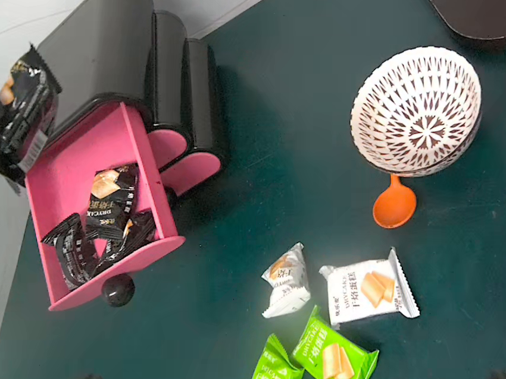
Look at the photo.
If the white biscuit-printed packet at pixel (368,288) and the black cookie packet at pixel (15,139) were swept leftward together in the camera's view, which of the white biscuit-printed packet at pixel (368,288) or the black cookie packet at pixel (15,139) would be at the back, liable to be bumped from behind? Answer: the white biscuit-printed packet
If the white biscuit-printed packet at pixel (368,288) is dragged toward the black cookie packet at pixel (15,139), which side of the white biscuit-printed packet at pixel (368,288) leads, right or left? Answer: left
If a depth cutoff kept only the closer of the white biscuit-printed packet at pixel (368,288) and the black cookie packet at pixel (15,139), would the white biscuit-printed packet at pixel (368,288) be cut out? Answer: yes
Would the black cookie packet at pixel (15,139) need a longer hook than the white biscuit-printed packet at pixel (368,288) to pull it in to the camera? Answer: no
